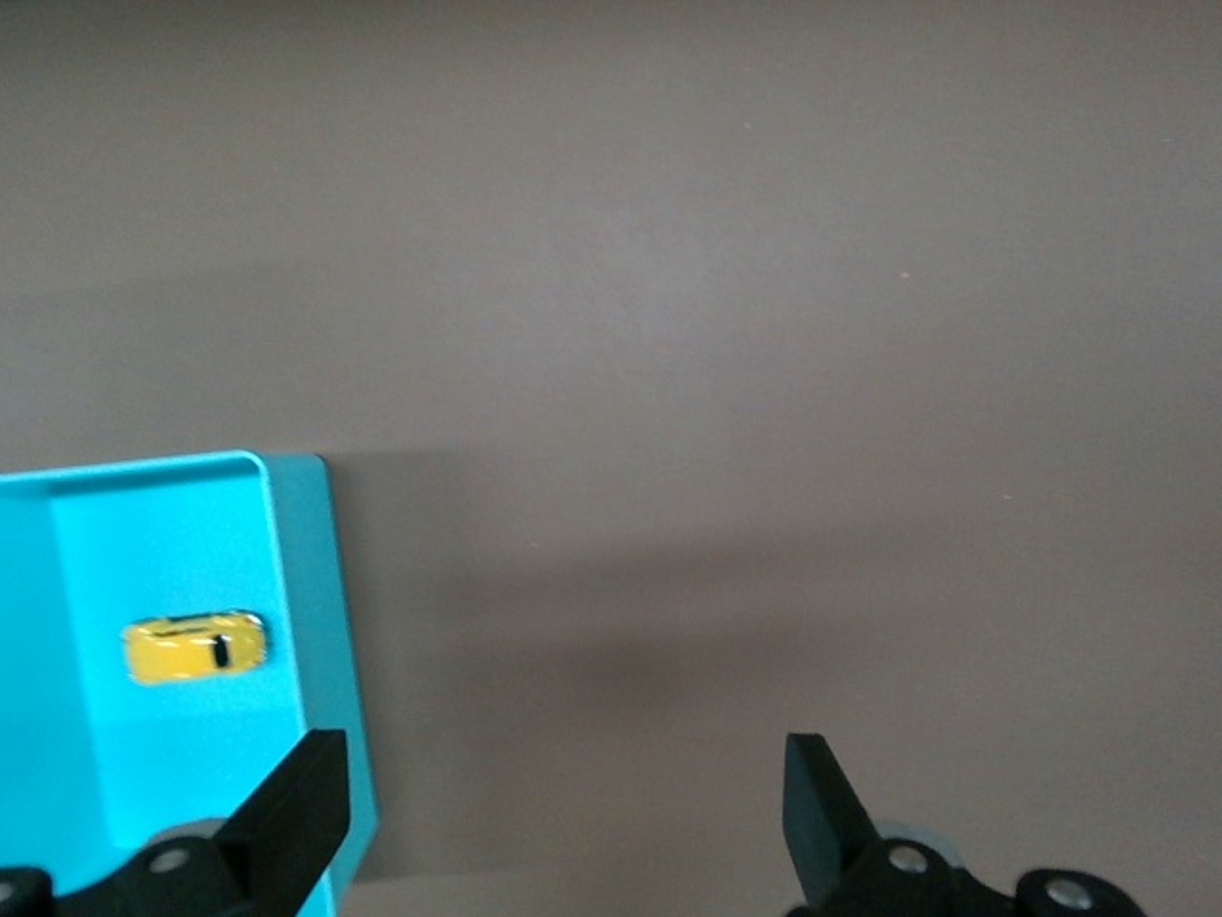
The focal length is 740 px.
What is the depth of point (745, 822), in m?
0.563
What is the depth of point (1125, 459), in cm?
52.0
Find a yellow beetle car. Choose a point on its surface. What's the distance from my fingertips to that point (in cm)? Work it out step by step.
Where the fingertips would meet: pixel (570, 746), depth ≈ 16.4 cm
Yellow beetle car: pixel (201, 644), depth ≈ 52.9 cm
Forward = object depth - fingertip depth = 52.9 - 16.4 = 36.5 cm
Right of the fingertips ≈ -28.9 cm
Down from the fingertips ≈ 6.6 cm
Total distance = √(forward² + right² + down²) = √(36.5² + (-28.9)² + 6.6²) = 47.0 cm
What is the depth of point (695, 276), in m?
0.523
